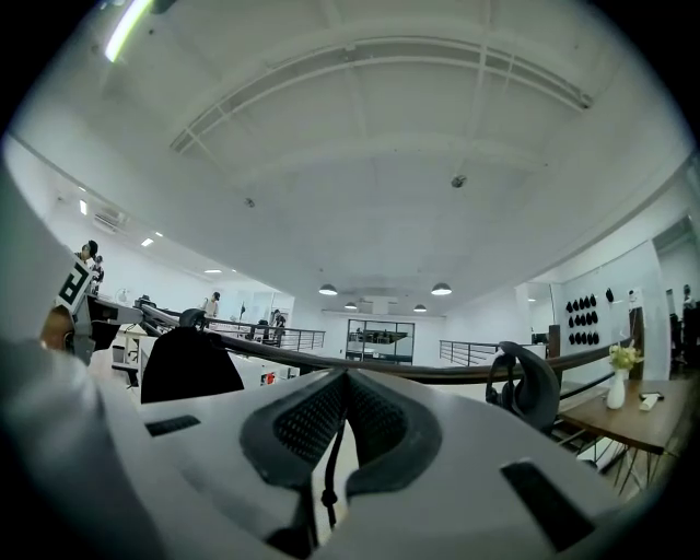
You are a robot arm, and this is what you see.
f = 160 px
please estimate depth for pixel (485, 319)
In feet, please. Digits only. 12.0
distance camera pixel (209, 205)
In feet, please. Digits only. 6.8
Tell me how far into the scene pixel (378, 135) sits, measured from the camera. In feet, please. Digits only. 5.7
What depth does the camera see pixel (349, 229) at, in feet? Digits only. 11.5
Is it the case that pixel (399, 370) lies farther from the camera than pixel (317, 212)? No.
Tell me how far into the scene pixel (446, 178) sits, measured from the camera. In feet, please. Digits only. 6.9
